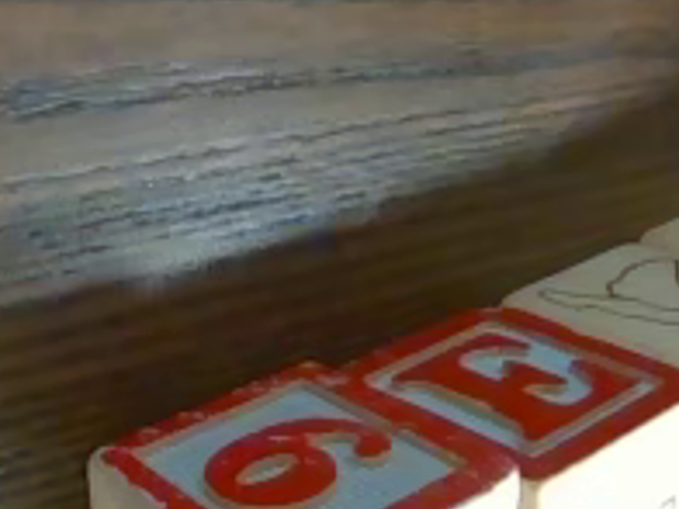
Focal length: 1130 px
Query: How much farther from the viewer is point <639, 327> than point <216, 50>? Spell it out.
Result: three centimetres
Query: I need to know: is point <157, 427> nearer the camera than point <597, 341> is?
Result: yep
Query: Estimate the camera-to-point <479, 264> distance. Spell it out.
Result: fourteen centimetres
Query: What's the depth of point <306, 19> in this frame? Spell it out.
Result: eleven centimetres
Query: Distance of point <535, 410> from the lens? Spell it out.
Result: twelve centimetres
